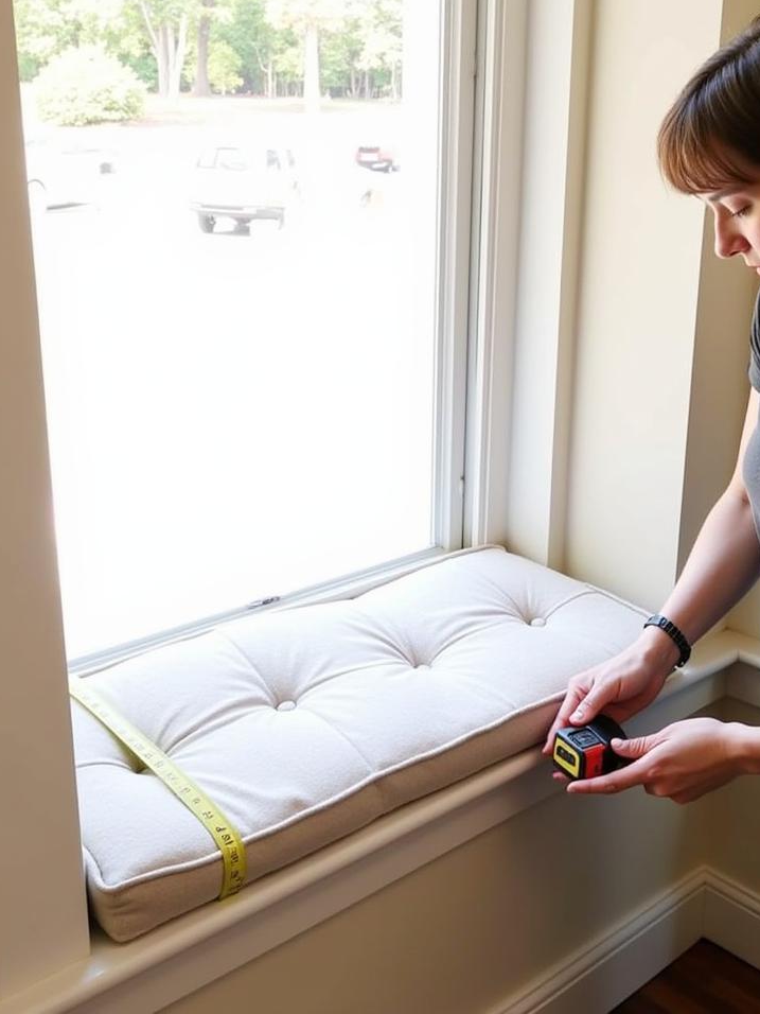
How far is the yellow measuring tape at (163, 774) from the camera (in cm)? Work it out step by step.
Opposite edges: (75, 676), (237, 892)
Real span ~ 29.8 cm
Span in pixels = sqrt((237 - 75)**2 + (892 - 676)**2) = 270 px
Focal length ~ 1120 px
Depth = focal length * real span / span in pixels = 1120 * 29.8 / 270 = 123.6 cm
